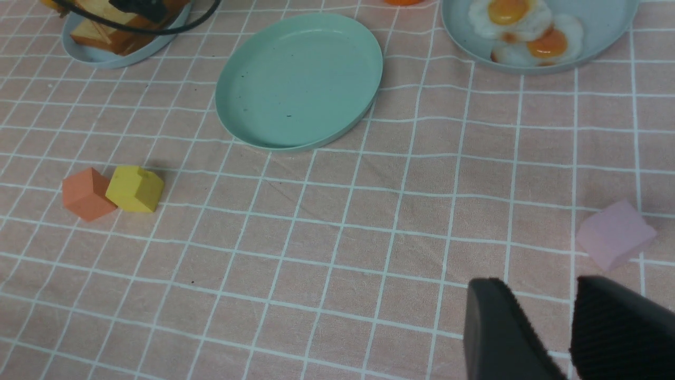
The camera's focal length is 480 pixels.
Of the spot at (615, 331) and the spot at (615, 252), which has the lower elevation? the spot at (615, 252)
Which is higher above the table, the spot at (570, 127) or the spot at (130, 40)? the spot at (130, 40)
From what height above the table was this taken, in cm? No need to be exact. about 38 cm
